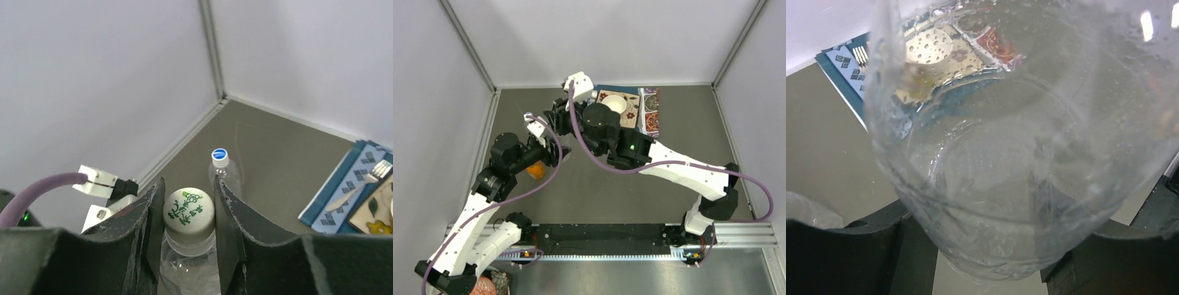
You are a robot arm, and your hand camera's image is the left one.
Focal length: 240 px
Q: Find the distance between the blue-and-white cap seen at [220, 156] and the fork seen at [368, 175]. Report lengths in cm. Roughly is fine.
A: I get 40 cm.
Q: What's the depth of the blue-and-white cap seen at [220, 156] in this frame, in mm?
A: Estimated at 451 mm.
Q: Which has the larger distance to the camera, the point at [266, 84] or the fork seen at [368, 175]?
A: Probably the point at [266, 84].
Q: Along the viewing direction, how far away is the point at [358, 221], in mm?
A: The camera is 506 mm from the point at [358, 221].
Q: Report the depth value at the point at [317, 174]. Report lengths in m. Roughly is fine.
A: I'd estimate 0.62 m.
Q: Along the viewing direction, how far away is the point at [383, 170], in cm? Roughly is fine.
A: Depth: 57 cm.
